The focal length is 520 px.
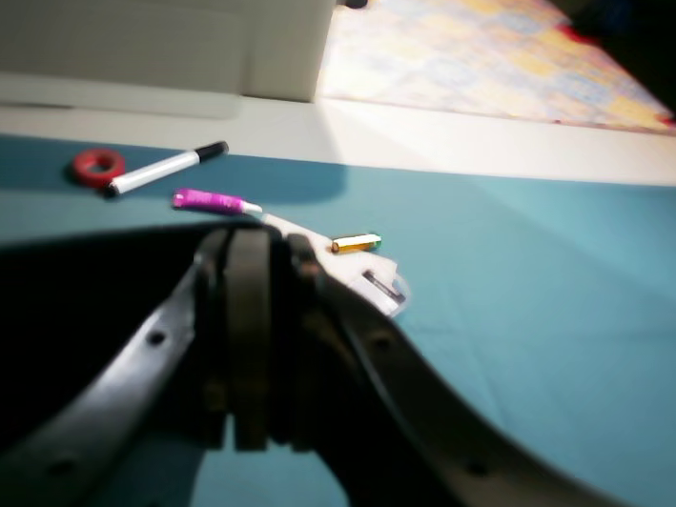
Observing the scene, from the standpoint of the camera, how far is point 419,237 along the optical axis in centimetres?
52.3

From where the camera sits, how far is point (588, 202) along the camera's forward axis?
641 mm

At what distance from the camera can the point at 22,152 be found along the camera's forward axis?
0.481 meters

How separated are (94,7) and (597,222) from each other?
0.619m

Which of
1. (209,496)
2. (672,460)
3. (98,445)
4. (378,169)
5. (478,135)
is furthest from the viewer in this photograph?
(478,135)

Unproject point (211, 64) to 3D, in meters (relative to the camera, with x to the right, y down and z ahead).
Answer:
(-0.163, -0.241, 0.661)

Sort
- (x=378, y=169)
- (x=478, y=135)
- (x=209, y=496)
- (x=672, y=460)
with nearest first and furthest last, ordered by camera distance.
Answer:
1. (x=209, y=496)
2. (x=672, y=460)
3. (x=378, y=169)
4. (x=478, y=135)

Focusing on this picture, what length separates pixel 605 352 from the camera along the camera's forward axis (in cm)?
48.8

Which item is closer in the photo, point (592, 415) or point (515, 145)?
point (592, 415)

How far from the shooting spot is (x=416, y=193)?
568 mm

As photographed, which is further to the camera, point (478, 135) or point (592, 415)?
point (478, 135)

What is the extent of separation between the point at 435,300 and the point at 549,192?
0.246m

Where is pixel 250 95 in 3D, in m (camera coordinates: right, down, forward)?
(-0.119, -0.210, 0.696)

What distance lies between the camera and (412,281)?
18.97 inches

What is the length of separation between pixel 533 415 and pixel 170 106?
0.501m

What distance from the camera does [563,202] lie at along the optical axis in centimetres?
62.7

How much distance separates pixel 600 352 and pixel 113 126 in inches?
20.94

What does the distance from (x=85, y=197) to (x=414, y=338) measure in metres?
0.321

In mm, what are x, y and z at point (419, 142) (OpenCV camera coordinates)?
(96, -133, 654)

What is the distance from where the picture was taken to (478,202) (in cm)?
58.4

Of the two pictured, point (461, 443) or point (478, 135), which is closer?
point (461, 443)

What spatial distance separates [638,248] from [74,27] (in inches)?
26.81

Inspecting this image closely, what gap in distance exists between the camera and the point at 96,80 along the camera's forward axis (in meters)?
0.635
